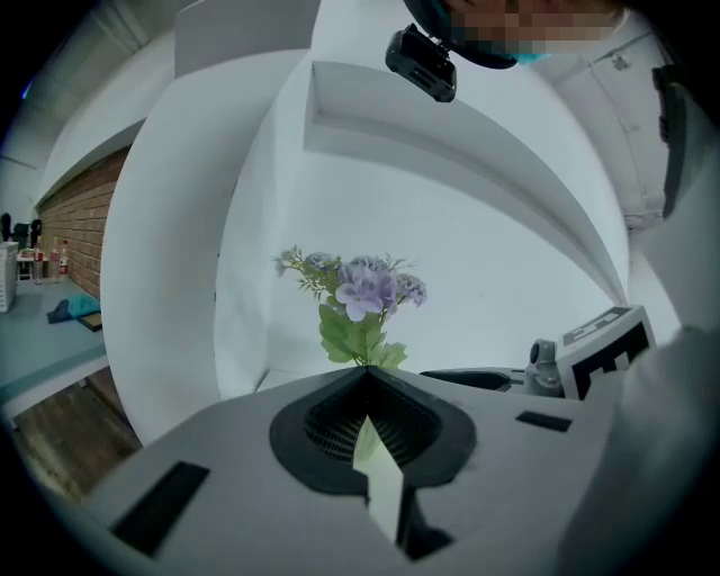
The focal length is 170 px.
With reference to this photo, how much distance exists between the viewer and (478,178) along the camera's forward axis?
43.2cm

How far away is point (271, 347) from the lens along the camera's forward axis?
0.400m

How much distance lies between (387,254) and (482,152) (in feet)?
1.515

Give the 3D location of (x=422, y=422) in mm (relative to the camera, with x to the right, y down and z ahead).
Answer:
(26, 57, 59)

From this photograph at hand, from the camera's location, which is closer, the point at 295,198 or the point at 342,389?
the point at 342,389

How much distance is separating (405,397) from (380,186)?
0.453m

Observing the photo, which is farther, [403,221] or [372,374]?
[403,221]

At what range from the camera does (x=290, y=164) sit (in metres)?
0.335

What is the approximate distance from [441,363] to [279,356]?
461 mm

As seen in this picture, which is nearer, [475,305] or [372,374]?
[372,374]

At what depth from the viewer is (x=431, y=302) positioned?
17.27 inches

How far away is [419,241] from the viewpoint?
0.421 m

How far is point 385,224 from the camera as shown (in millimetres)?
407

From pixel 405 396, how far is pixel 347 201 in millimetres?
418

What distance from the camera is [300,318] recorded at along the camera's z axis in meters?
0.402

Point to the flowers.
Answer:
(357,286)

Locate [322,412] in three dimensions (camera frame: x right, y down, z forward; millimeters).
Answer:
(-17, 54, 63)

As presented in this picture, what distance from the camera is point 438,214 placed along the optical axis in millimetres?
421
